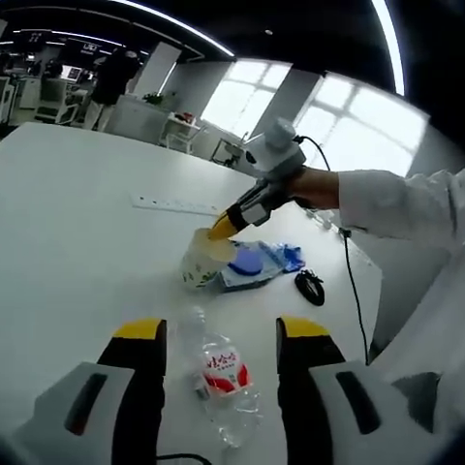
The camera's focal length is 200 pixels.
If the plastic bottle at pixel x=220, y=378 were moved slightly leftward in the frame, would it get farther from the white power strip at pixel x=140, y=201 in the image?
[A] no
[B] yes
[A]
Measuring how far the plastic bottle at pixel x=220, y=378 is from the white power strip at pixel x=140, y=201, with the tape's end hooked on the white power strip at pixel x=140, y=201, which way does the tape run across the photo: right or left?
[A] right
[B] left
[A]
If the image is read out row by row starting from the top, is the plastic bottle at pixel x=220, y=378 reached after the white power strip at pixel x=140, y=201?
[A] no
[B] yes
[B]
